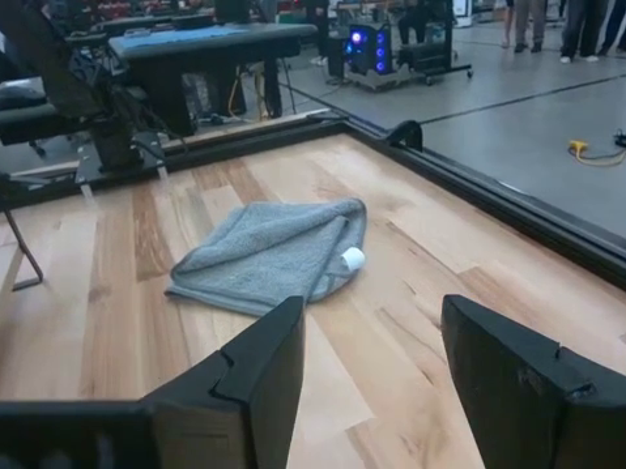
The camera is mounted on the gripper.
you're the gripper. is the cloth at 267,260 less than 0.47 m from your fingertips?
yes

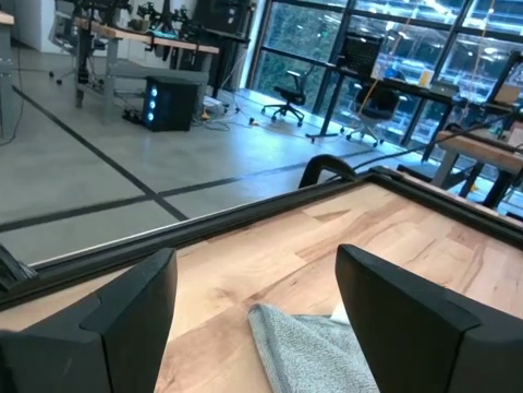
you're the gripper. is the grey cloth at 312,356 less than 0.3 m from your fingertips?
yes

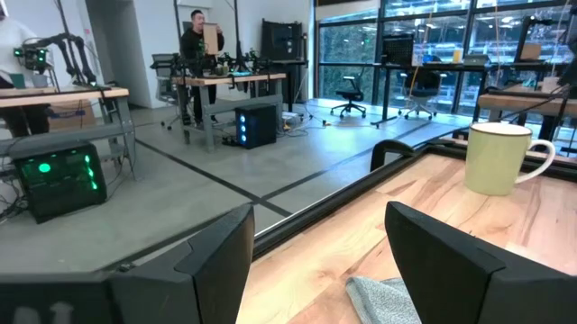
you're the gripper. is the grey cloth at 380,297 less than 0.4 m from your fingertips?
yes

